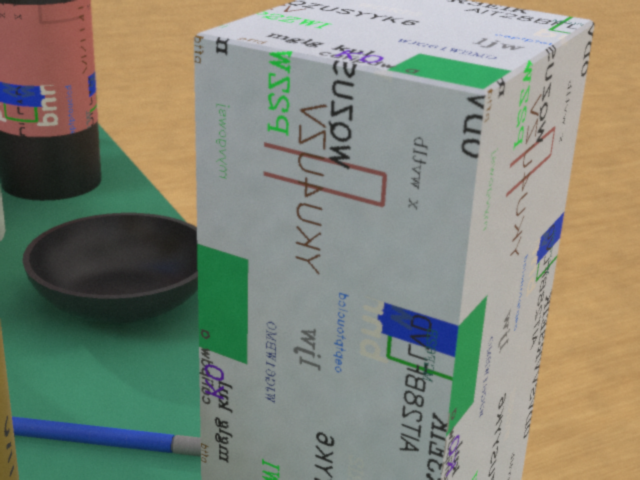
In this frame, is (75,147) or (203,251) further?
(75,147)

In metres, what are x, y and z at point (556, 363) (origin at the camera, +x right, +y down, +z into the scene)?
(0.450, 0.235, 1.900)

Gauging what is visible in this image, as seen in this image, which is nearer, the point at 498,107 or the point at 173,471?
the point at 498,107

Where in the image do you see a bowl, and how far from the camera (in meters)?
(115, 266), 0.506 meters

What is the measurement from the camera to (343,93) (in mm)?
192

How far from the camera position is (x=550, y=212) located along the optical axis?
0.238 metres

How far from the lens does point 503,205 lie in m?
0.203

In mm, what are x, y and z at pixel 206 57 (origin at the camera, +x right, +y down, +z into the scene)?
(-23, -38, 205)

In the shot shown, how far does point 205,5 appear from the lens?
440.8cm

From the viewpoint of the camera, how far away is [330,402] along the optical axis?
22.3cm

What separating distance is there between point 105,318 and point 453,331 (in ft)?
0.906

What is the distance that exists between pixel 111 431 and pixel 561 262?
200.3 cm

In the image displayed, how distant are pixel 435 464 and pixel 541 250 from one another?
6.0 centimetres

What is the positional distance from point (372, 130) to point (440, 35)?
0.033 metres

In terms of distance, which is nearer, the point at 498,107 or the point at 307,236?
the point at 498,107

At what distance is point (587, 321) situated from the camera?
2.047 m

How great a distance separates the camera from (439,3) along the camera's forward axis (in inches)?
9.36

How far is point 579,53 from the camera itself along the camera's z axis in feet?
0.736
